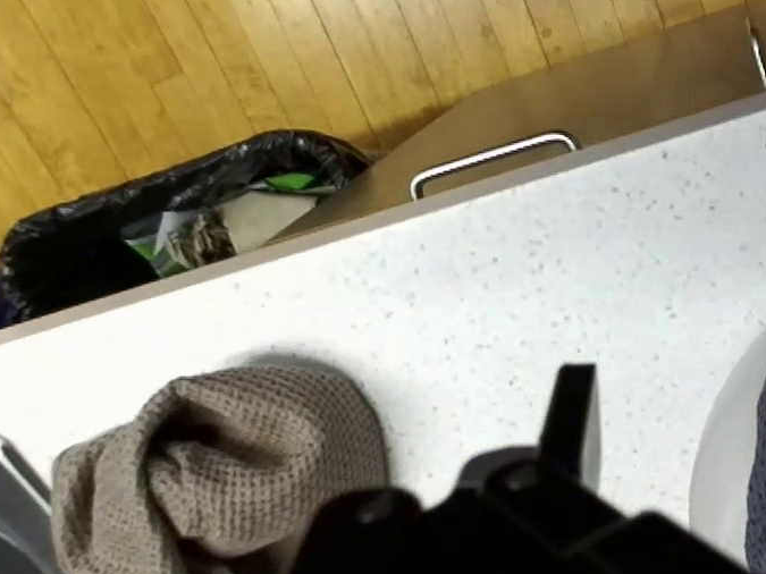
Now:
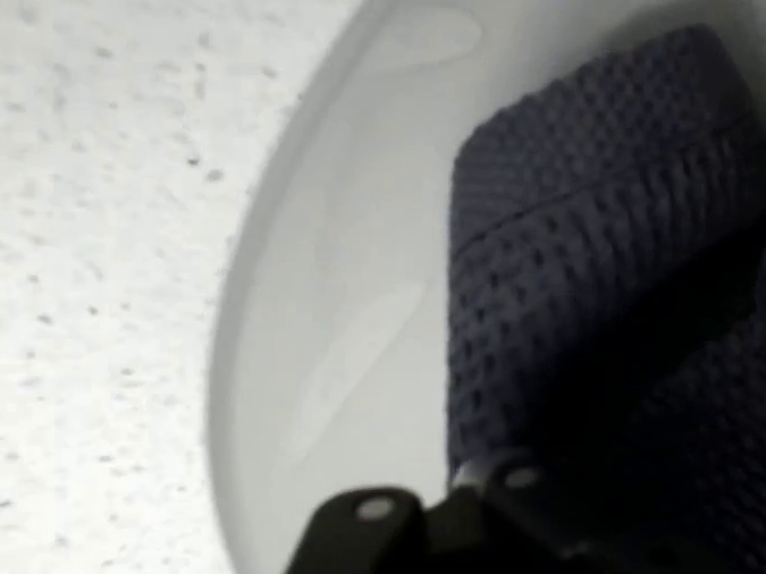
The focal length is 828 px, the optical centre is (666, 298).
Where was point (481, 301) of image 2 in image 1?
out of view
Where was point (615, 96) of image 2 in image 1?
out of view
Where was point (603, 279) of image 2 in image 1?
out of view
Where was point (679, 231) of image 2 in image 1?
out of view
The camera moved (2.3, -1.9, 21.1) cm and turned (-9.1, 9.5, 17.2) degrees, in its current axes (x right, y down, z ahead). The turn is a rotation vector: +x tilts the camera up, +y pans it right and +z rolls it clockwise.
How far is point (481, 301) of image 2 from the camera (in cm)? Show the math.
In image 1: out of view, so can't triangulate
Estimated depth ~ 13.0 cm
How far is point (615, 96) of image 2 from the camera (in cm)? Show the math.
In image 1: out of view, so can't triangulate
Estimated depth ~ 14.3 cm
